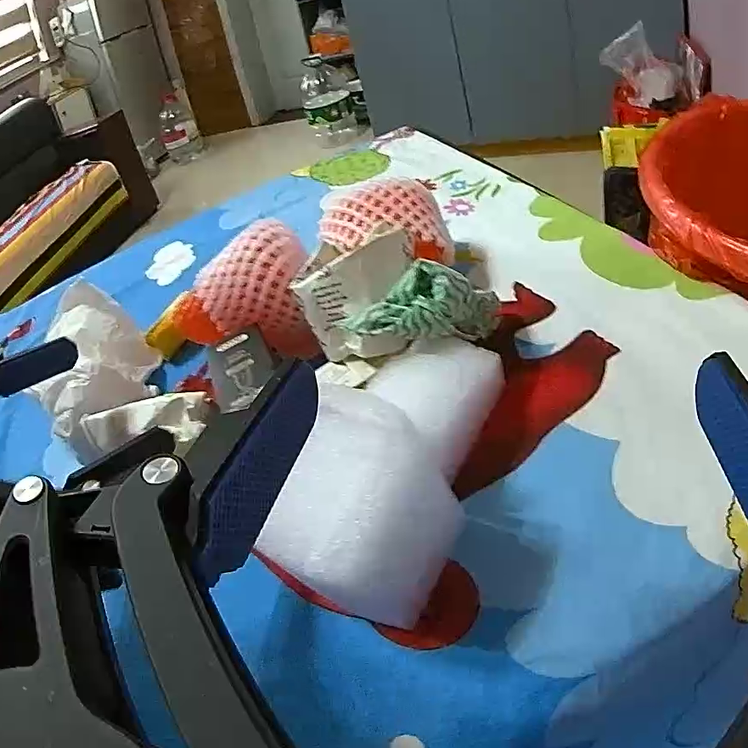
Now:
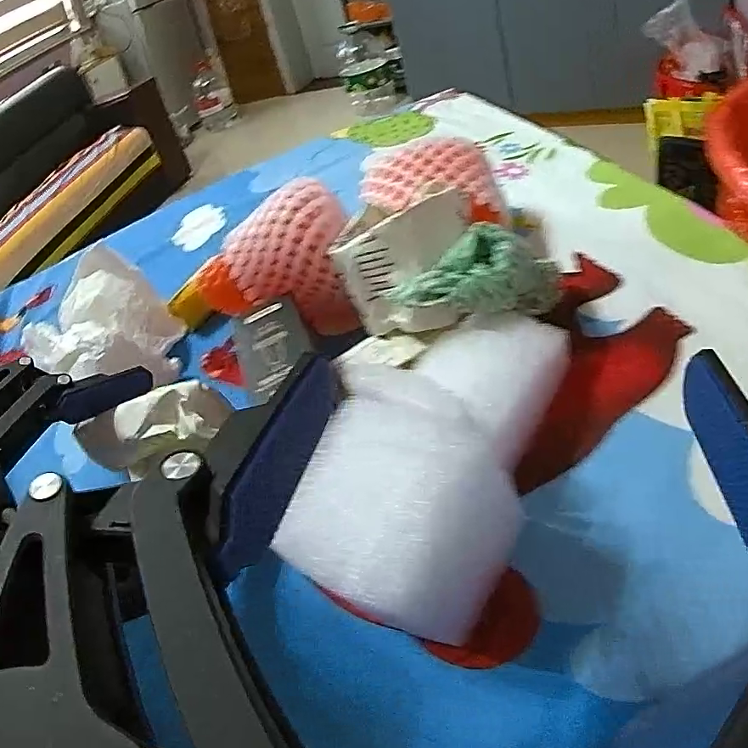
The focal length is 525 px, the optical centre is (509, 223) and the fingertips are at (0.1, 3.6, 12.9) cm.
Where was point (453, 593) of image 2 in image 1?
[401, 583]
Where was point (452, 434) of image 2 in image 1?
[399, 445]
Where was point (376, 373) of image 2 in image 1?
[335, 392]
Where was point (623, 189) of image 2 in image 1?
[561, 222]
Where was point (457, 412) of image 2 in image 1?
[403, 426]
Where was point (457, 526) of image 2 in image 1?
[403, 525]
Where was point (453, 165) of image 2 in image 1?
[401, 206]
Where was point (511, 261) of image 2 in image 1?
[448, 293]
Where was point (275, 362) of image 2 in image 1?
[244, 386]
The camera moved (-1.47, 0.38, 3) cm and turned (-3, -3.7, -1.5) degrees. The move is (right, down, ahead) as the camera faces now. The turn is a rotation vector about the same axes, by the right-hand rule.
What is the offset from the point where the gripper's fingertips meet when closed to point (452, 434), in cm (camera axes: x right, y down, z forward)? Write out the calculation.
Match in image 1: (399, 445)
Lens distortion: too large to triangulate
Depth by eye ~ 14.8 cm
Right of the camera ~ -1.7 cm
Down from the camera ~ 6.3 cm
From the fingertips = (right, down, depth) - fingertips = (-1.7, 6.3, 14.8) - (0.1, 3.6, 12.9) = (-1.8, 2.7, 1.9) cm
Would closing now pinch that exact spot? no
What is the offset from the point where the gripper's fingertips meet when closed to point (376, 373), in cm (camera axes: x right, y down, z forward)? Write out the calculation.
Match in image 1: (335, 392)
Lens distortion: too large to triangulate
Depth by eye ~ 18.0 cm
Right of the camera ~ -4.8 cm
Down from the camera ~ 5.4 cm
From the fingertips = (right, down, depth) - fingertips = (-4.8, 5.4, 18.0) - (0.1, 3.6, 12.9) = (-4.9, 1.8, 5.1) cm
Would closing now pinch that exact spot? no
